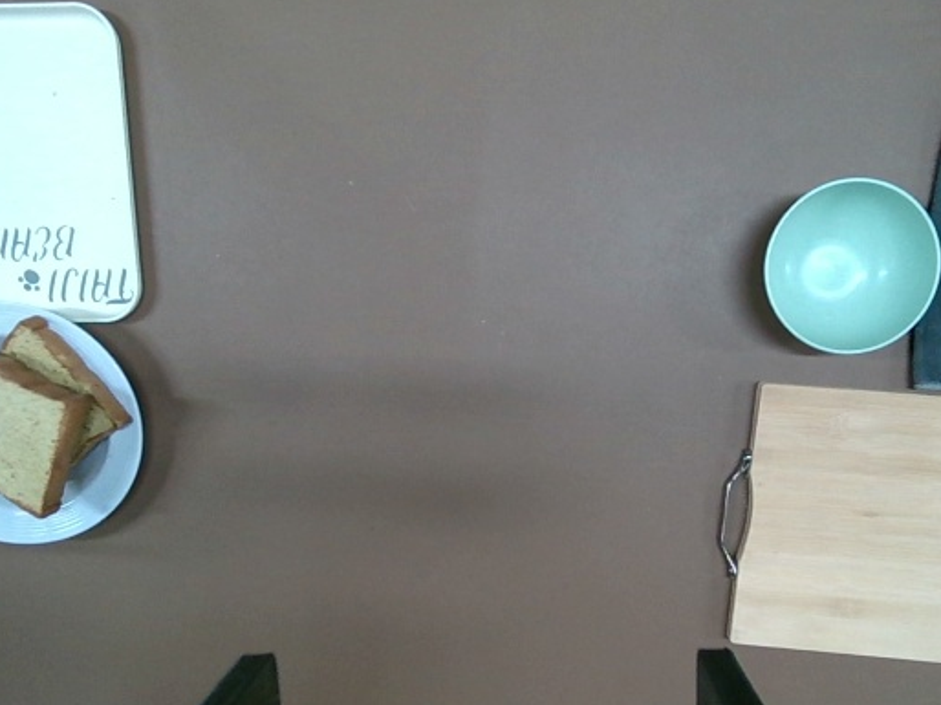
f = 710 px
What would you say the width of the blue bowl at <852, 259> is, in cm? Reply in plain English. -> The width across the blue bowl at <852, 259> works out to 12.9 centimetres.
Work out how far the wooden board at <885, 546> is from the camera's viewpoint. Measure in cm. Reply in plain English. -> The estimated depth of the wooden board at <885, 546> from the camera is 61.4 centimetres.
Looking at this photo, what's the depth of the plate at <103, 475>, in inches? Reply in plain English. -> The camera is separated from the plate at <103, 475> by 24.8 inches.
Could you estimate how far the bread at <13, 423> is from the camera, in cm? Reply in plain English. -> The bread at <13, 423> is at a depth of 57.3 centimetres.
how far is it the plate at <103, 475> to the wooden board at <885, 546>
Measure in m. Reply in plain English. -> Measured in 3D, the distance from the plate at <103, 475> to the wooden board at <885, 546> is 0.695 metres.
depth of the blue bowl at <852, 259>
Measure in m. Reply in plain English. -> The z-distance from the camera to the blue bowl at <852, 259> is 0.577 metres.
